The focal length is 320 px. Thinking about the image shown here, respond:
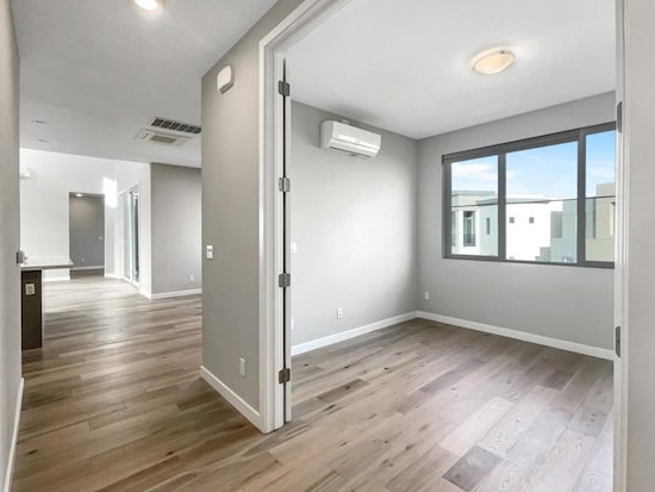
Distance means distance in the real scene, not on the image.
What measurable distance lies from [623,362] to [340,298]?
314cm

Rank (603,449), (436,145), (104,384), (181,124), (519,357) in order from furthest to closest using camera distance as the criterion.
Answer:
(436,145) → (181,124) → (519,357) → (104,384) → (603,449)

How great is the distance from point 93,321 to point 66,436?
321cm

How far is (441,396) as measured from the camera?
253 centimetres

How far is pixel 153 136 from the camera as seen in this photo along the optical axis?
4.36m

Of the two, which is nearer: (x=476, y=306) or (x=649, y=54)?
(x=649, y=54)

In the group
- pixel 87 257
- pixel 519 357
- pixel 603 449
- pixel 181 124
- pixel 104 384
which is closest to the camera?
pixel 603 449

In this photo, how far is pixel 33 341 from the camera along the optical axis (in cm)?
328

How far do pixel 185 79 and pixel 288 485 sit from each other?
317 cm

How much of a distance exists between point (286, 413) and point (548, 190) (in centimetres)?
382

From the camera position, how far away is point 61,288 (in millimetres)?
6940

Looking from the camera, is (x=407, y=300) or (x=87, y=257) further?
(x=87, y=257)

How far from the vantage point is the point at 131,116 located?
3649mm

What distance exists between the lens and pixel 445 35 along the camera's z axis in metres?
2.38

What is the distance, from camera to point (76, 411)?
2.12 metres

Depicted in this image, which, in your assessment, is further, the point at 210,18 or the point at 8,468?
the point at 210,18

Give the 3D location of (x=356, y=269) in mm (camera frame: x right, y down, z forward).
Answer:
(355, 314, 4080)

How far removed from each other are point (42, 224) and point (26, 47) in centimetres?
765

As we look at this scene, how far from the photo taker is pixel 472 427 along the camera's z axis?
2137 mm

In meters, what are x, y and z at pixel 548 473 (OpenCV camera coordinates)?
(1.17, 1.22, 1.73)

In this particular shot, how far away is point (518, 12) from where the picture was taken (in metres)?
2.20

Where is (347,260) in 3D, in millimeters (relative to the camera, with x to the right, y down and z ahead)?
(227, 187, 3968)

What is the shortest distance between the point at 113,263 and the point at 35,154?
335 centimetres
